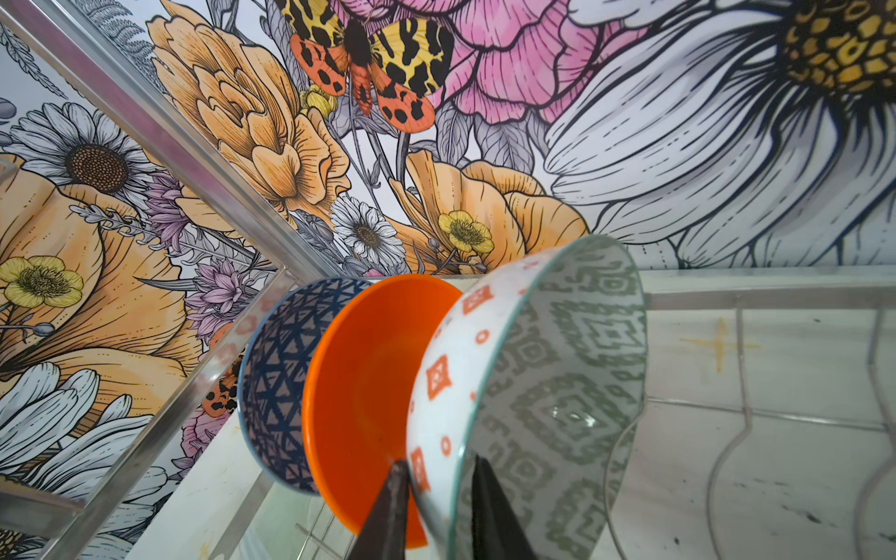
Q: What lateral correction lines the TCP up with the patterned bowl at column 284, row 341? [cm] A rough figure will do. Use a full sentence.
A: Centering the tool tip on the patterned bowl at column 284, row 341 calls for a sideways translation of 8cm to the left.
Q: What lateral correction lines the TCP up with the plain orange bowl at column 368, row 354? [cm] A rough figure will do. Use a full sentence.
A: Centering the tool tip on the plain orange bowl at column 368, row 354 calls for a sideways translation of 3cm to the left.
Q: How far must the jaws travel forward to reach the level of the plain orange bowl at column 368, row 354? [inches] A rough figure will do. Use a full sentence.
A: Moving straight along its axis, the tool tip reaches the level of the plain orange bowl at column 368, row 354 after 2in.
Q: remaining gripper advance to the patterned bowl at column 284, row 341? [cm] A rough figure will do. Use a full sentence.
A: Only counting the approach direction, the patterned bowl at column 284, row 341 is forward of the fingertip plane by 8cm.
